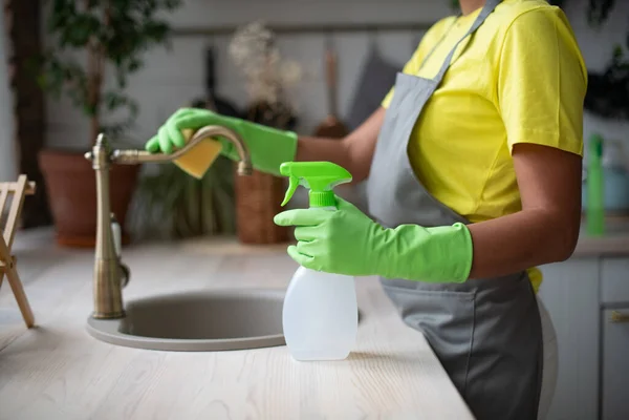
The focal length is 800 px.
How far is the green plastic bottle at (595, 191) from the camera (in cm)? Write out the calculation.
Endpoints: (596, 134), (595, 235)
Actual size: about 28.1 cm
Size in the image = sqrt((596 - 595)^2 + (235 - 134)^2) = 101 px
Depth = focal length * actual size / size in the image = 800 * 28.1 / 101 = 222.6 cm
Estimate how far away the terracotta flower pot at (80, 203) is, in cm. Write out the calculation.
Endpoints: (39, 166), (140, 166)
Actual size: about 27.5 cm
Size in the image = 140 - 39 = 101 px
Depth = focal length * actual size / size in the image = 800 * 27.5 / 101 = 217.8 cm
